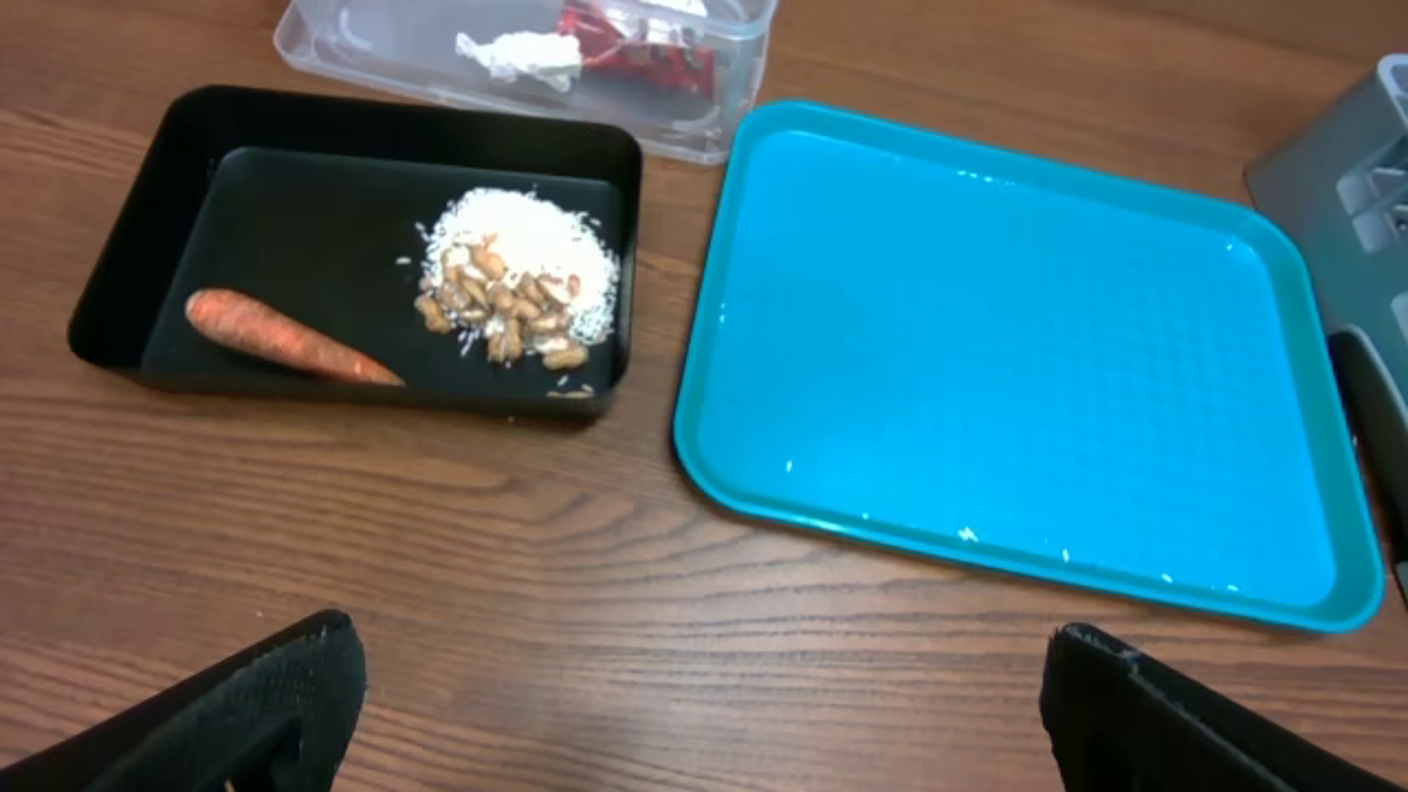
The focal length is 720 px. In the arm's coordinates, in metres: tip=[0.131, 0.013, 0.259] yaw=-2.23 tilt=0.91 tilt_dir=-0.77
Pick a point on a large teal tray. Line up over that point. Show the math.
Large teal tray: pixel (1008, 381)
Going straight down, the gripper lands at: (616, 713)
Offset right in the picture: about 0.230 m
Offset up in the picture: about 0.192 m
Picture right, in the arm's axes = (cos(yaw), sin(yaw)) = (cos(-2.23), sin(-2.23)) = (-0.612, -0.790)
Picture up, in the arm's axes = (-sin(yaw), cos(yaw)) = (0.790, -0.612)
Move = offset right * picture right + offset up * picture up = 0.230 * (-0.612, -0.790) + 0.192 * (0.790, -0.612) = (0.011, -0.299) m
New position = tip + move = (0.131, 0.013) + (0.011, -0.299) = (0.142, -0.286) m
Distance to move = sqrt(0.011^2 + (-0.299)^2) = 0.299 m
Lined up to begin with (within 0.02 m)? 0.299 >= 0.02, so no
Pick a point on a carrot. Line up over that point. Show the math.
Carrot: pixel (227, 315)
Going straight down, the gripper lands at: (616, 713)
Offset right in the picture: about -0.203 m
Offset up in the picture: about 0.173 m
Picture right, in the arm's axes = (cos(yaw), sin(yaw)) = (cos(-2.23), sin(-2.23)) = (-0.612, -0.790)
Picture up, in the arm's axes = (-sin(yaw), cos(yaw)) = (0.790, -0.612)
Move = offset right * picture right + offset up * picture up = -0.203 * (-0.612, -0.790) + 0.173 * (0.790, -0.612) = (0.261, 0.054) m
New position = tip + move = (0.131, 0.013) + (0.261, 0.054) = (0.392, 0.067) m
Distance to move = sqrt(0.261^2 + 0.054^2) = 0.267 m
Lined up to begin with (within 0.02 m)? 0.267 >= 0.02, so no
